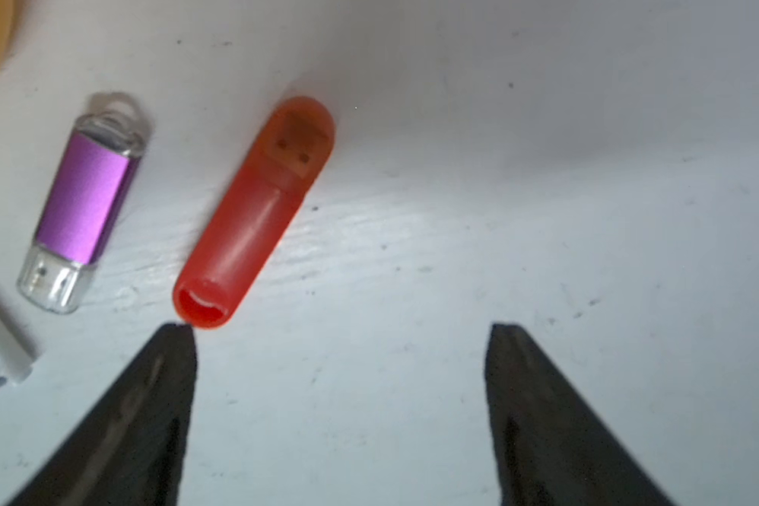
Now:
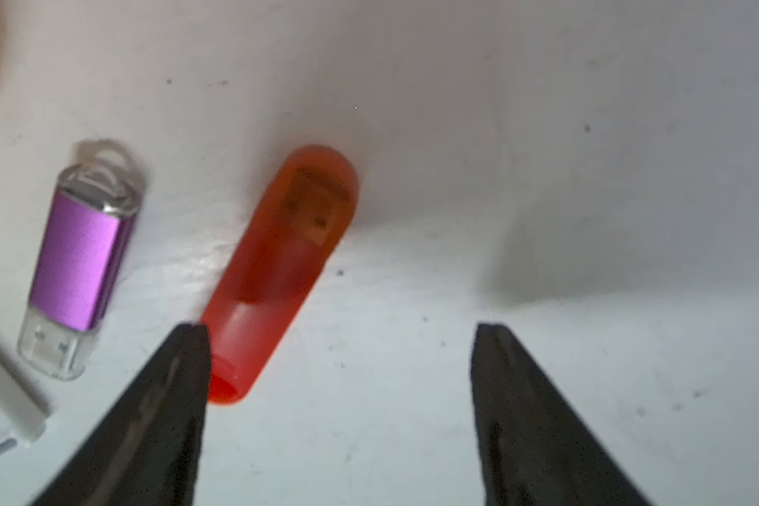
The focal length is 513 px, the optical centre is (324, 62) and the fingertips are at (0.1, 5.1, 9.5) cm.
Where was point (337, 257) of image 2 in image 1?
[315, 190]
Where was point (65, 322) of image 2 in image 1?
[68, 257]
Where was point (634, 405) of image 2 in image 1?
[546, 315]
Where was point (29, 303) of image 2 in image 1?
[33, 242]
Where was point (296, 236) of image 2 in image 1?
[283, 170]
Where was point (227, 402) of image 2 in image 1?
[212, 325]
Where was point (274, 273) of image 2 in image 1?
[262, 207]
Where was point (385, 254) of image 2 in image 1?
[352, 191]
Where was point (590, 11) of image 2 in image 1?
out of view
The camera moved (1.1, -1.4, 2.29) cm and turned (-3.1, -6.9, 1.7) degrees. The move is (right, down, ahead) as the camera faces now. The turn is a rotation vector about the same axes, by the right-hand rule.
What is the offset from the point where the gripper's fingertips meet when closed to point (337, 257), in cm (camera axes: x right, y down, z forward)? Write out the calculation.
Same point in image 1: (315, 190)
Lens distortion: small
Corrected for the turn = (315, 190) rotated by (3.1, 6.9, -1.7) degrees = (380, 161)
Disparity in y = 161 - 257 = -96 px
Pixels from centre = 161 - 62 = 99 px
Depth = (focal length · move down - pixels from centre · move ahead) / disparity = (513 · (-1.4) - 99 · 2.29) / (-96) = (-718.2 - 226.71) / (-96) = -944.91 / (-96) = 9.8 cm
Right of the camera ≈ 0.3 cm
Down from the camera ≈ 3.5 cm
Offset = (right, down, depth) - fingertips = (0.3, 3.5, 9.8) - (0.1, 5.1, 9.5) = (0.2, -1.6, 0.3) cm
Between the fingers? maybe
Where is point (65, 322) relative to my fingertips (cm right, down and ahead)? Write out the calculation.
Same point in image 1: (68, 257)
Lens distortion: small
Corrected for the turn = (68, 257) rotated by (3.1, 6.9, -1.7) degrees = (150, 223)
Disparity in y = 223 - 322 = -99 px
Pixels from centre = 223 - 62 = 161 px
Depth = (focal length · move down - pixels from centre · move ahead) / disparity = (513 · (-1.4) - 161 · 2.29) / (-99) = (-718.2 - 368.69) / (-99) = -1086.89 / (-99) = 11.0 cm
Right of the camera ≈ -5.6 cm
Down from the camera ≈ 5.2 cm
Offset = (right, down, depth) - fingertips = (-5.6, 5.2, 11.0) - (0.1, 5.1, 9.5) = (-5.7, 0.1, 1.5) cm
Between the fingers? no
